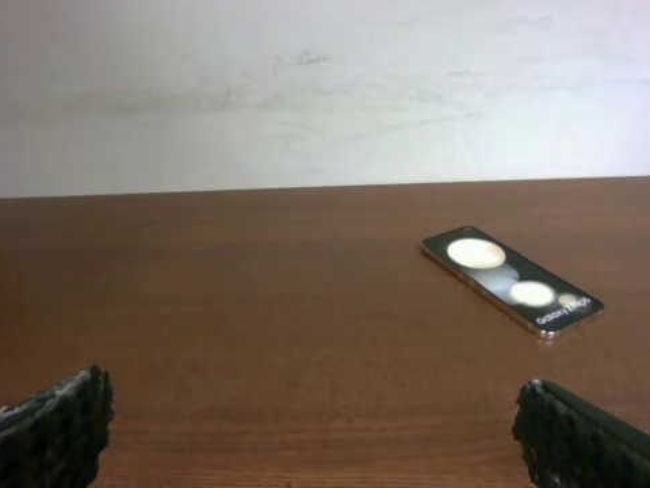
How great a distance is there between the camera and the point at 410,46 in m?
0.534

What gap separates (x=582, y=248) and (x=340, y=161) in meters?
0.316

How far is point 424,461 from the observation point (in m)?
0.262

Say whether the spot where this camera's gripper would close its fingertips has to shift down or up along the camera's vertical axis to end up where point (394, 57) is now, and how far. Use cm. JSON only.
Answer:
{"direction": "up", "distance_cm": 26.3}

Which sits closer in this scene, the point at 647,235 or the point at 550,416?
the point at 550,416

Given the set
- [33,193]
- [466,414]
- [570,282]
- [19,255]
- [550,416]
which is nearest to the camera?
[550,416]

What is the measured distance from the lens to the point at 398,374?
322 mm

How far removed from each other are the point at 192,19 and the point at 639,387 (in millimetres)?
577

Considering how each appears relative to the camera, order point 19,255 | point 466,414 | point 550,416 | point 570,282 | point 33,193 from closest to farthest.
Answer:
1. point 550,416
2. point 466,414
3. point 570,282
4. point 19,255
5. point 33,193

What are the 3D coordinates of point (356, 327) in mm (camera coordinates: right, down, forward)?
(27, 70, 369)

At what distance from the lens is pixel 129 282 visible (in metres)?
0.445

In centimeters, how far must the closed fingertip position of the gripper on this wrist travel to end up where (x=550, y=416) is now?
4.7

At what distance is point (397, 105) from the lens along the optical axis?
569 mm

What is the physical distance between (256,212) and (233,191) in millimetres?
83

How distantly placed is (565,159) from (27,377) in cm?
65.2

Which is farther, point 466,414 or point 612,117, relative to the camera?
point 612,117

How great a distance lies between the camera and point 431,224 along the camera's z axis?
517mm

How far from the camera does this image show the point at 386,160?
1.995 ft

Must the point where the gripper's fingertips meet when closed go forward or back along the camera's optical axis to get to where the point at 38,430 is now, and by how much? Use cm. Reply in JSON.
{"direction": "back", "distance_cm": 2.4}

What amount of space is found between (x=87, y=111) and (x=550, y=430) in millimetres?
663

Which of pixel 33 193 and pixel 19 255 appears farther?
pixel 33 193

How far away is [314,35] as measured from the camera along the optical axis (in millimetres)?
533

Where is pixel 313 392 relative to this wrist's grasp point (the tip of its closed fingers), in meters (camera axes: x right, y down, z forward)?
(-0.007, 0.072, 0.218)

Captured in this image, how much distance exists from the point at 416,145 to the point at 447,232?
16.6 centimetres

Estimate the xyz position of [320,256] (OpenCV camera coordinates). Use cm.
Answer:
(-0.5, 1.4, 46.9)

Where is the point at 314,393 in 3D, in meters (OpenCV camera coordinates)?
(-0.007, 0.106, 0.312)

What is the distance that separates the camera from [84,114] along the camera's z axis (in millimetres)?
597
